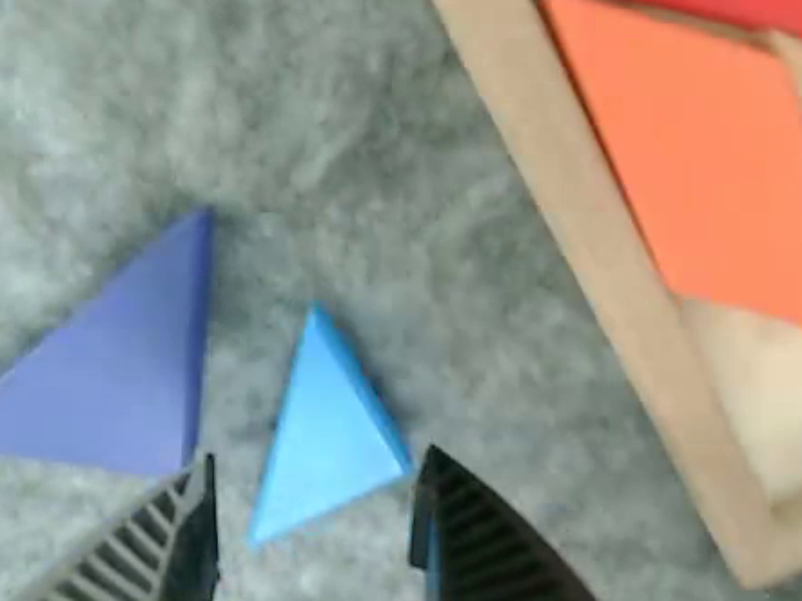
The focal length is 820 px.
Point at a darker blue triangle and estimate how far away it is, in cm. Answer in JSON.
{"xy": [106, 394], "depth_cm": 13.6}
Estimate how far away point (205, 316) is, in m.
0.135
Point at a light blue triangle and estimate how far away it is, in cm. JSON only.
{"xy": [338, 449], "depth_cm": 14.2}
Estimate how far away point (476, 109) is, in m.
0.128
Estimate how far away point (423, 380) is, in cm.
14.5
